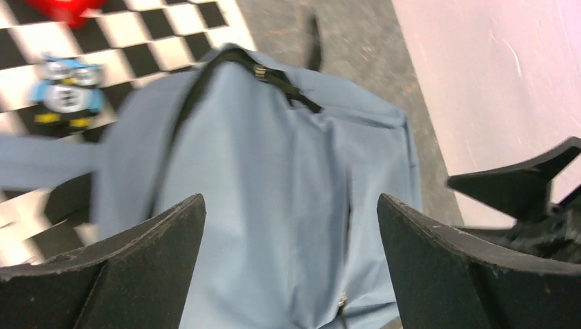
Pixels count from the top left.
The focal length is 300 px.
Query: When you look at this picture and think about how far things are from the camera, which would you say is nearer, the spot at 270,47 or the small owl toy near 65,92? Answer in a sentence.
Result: In this photo, of the spot at 270,47 and the small owl toy near 65,92, the one closer to the camera is the small owl toy near 65,92.
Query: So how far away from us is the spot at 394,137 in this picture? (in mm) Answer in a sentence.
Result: The depth of the spot at 394,137 is 410 mm.
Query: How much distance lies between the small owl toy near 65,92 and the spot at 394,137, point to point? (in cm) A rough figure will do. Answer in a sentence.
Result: The distance separating the small owl toy near 65,92 and the spot at 394,137 is roughly 38 cm.
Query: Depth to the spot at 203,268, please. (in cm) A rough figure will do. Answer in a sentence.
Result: The spot at 203,268 lies at roughly 21 cm from the camera.
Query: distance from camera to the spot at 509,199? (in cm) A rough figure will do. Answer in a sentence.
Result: In camera coordinates, the spot at 509,199 has a depth of 31 cm.
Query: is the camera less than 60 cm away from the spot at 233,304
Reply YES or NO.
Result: YES.
